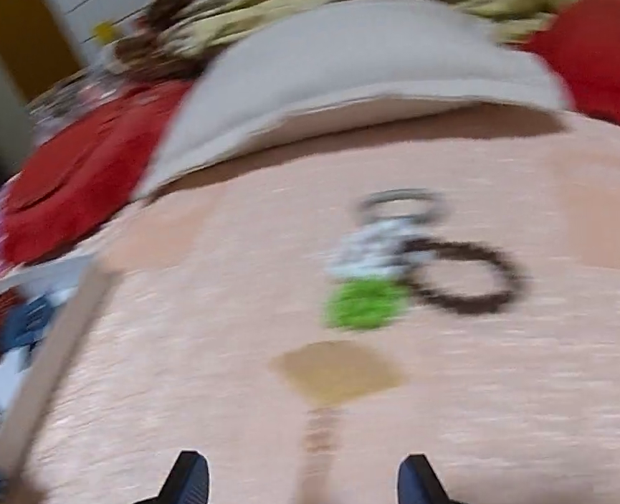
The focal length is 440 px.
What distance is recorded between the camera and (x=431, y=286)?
9.93 inches

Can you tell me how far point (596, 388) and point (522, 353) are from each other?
0.043 meters

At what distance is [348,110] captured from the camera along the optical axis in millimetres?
372

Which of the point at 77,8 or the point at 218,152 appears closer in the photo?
the point at 218,152

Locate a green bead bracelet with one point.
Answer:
(362, 305)

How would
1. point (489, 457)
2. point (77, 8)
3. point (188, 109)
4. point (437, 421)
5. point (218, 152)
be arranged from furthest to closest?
point (77, 8)
point (188, 109)
point (218, 152)
point (437, 421)
point (489, 457)

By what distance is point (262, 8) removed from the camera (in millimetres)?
821

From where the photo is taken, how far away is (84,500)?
202 millimetres

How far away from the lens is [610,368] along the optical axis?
175 mm

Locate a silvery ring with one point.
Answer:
[401,204]

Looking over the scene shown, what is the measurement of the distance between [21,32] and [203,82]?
3.854 ft

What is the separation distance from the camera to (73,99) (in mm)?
936

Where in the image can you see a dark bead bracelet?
(469, 276)

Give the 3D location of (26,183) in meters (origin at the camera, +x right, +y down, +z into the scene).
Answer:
(-0.382, -0.115, 0.510)

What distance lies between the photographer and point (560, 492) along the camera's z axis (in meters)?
0.141

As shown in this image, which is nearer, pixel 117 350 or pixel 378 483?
pixel 378 483

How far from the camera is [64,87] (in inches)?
36.82

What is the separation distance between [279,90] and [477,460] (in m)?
0.348

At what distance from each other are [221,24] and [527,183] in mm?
752

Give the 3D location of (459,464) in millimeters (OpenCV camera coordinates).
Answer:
(67, 89, 166)
